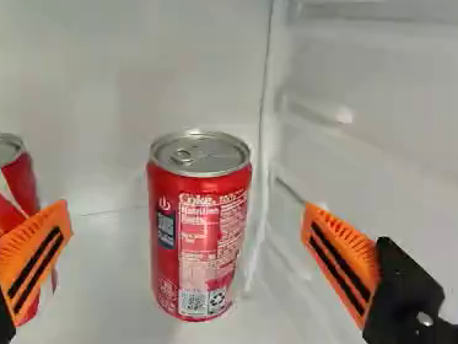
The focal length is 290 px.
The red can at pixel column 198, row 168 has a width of 2 inches.
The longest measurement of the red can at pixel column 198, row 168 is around 4 inches.
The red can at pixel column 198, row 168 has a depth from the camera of 6 inches.
